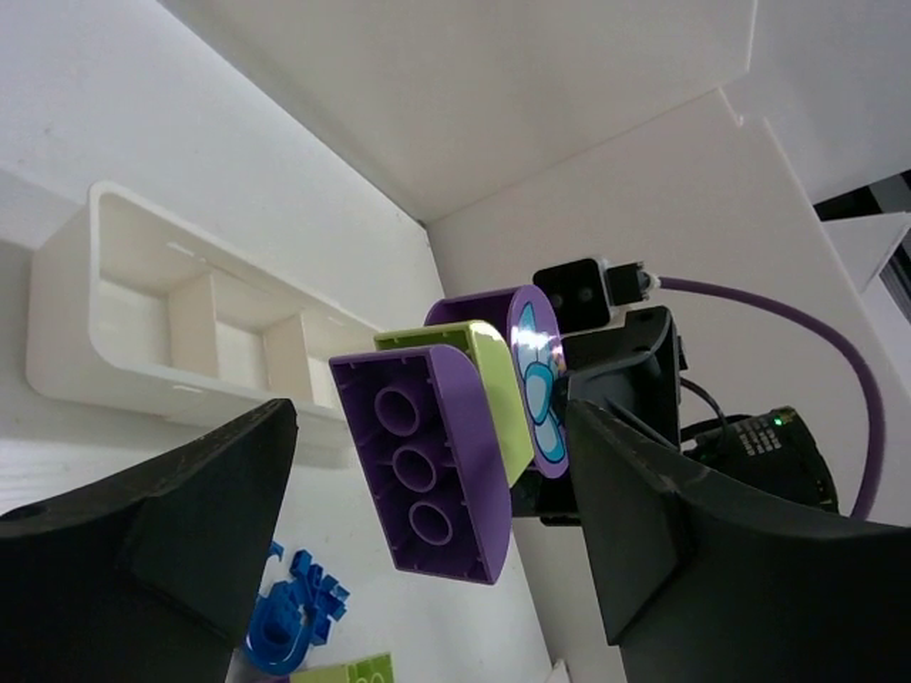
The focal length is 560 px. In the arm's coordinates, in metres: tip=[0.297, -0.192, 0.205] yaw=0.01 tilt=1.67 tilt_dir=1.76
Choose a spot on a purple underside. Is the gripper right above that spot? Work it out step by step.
Purple underside: at (429, 491)
Spot straight below the gripper: (436, 410)
Offset right in the picture ~ 0.019 m
Offset up in the picture ~ -0.009 m
Picture right, in the arm's axes = (cos(yaw), sin(yaw)) = (cos(0.01), sin(0.01)) = (1.000, 0.010)
Picture up, in the arm's axes = (-sin(yaw), cos(yaw)) = (-0.010, 1.000)
Move = offset right * picture right + offset up * picture up = 0.019 * (1.000, 0.010) + (-0.009) * (-0.010, 1.000) = (0.019, -0.009) m
Target = tip + move = (0.297, -0.192) + (0.019, -0.009) = (0.316, -0.201) m
Distance to move = sqrt(0.019**2 + (-0.009)**2) = 0.021 m
Lined up (within 0.02 m)? 0.021 >= 0.02, so no
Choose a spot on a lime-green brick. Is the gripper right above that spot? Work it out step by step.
Lime-green brick: at (488, 380)
Spot straight below the gripper: (436, 410)
Offset right in the picture ~ 0.006 m
Offset up in the picture ~ 0.011 m
Picture right, in the arm's axes = (cos(yaw), sin(yaw)) = (cos(0.01), sin(0.01)) = (1.000, 0.010)
Picture up, in the arm's axes = (-sin(yaw), cos(yaw)) = (-0.010, 1.000)
Move = offset right * picture right + offset up * picture up = 0.006 * (1.000, 0.010) + 0.011 * (-0.010, 1.000) = (0.006, 0.011) m
Target = tip + move = (0.297, -0.192) + (0.006, 0.011) = (0.303, -0.181) m
Distance to move = sqrt(0.006**2 + 0.011**2) = 0.013 m
Lined up (within 0.02 m)? 0.013 < 0.02, so yes
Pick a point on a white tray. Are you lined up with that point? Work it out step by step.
White tray: at (64, 305)
Spot straight below the gripper: (436, 410)
Offset right in the picture ~ -0.053 m
Offset up in the picture ~ 0.097 m
Picture right, in the arm's axes = (cos(yaw), sin(yaw)) = (cos(0.01), sin(0.01)) = (1.000, 0.010)
Picture up, in the arm's axes = (-sin(yaw), cos(yaw)) = (-0.010, 1.000)
Move = offset right * picture right + offset up * picture up = -0.053 * (1.000, 0.010) + 0.097 * (-0.010, 1.000) = (-0.054, 0.096) m
Target = tip + move = (0.297, -0.192) + (-0.054, 0.096) = (0.243, -0.096) m
Distance to move = sqrt((-0.054)**2 + 0.096**2) = 0.110 m
Lined up (within 0.02 m)? 0.110 >= 0.02, so no
